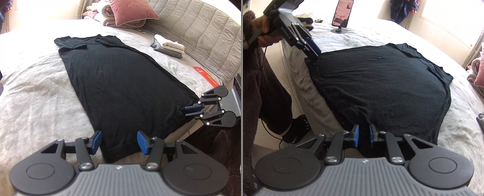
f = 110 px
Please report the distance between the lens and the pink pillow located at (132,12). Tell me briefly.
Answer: Somewhere near 0.741 m.
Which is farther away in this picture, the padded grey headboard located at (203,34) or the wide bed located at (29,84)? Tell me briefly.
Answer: My answer is the padded grey headboard.
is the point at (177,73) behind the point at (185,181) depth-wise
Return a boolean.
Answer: true
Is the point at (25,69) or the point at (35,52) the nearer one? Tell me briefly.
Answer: The point at (25,69) is the nearer one.
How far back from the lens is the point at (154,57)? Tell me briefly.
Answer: Depth: 0.493 m.
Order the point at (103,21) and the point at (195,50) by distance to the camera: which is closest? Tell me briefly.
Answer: Going with the point at (195,50).
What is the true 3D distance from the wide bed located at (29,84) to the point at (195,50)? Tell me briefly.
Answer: Just about 1.098 m.
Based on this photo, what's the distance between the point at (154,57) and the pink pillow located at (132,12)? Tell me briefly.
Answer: Close to 0.655 m.
